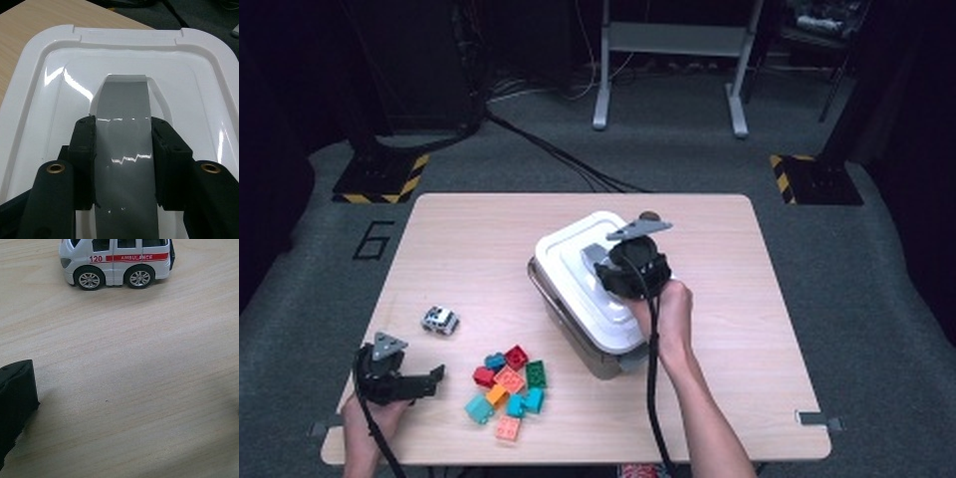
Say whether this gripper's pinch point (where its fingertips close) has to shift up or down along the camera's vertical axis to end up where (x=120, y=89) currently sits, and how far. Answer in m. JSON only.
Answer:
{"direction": "up", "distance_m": 0.024}

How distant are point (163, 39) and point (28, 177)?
0.173m

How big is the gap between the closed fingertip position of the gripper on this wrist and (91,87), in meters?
0.086

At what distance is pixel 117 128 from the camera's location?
0.096 meters

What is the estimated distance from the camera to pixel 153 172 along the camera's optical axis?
0.296ft

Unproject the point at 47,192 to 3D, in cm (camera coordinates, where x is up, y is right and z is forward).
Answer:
(-2.1, -2.0, 6.0)

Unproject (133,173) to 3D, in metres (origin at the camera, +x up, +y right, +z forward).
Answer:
(-0.022, 0.006, 0.090)

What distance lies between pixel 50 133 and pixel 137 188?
0.099 meters

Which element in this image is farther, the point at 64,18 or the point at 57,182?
the point at 64,18

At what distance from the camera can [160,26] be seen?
5.094ft

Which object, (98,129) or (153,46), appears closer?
(98,129)

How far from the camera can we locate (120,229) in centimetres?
8.6

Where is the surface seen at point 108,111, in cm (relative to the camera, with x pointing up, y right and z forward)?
(0.4, -0.6, 10.4)

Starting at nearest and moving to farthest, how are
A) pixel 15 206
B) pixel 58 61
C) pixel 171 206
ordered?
1. pixel 15 206
2. pixel 171 206
3. pixel 58 61

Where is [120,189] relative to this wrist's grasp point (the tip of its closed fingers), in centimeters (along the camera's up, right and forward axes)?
(-2.2, 0.1, -2.4)

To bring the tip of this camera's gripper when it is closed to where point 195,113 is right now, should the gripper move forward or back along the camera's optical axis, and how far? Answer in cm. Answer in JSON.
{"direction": "forward", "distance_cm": 7.2}

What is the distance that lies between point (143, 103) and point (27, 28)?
0.439m

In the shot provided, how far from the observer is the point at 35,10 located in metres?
0.487

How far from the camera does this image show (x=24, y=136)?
0.161 meters

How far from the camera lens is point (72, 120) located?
0.171 m

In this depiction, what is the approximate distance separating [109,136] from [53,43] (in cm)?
14.7

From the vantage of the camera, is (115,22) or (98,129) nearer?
(98,129)

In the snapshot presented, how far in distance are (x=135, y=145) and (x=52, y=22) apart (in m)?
0.462

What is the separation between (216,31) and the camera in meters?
1.556

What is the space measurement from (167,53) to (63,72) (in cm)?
10.2

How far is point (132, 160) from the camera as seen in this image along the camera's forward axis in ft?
0.300

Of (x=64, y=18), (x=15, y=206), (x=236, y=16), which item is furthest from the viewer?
(x=236, y=16)
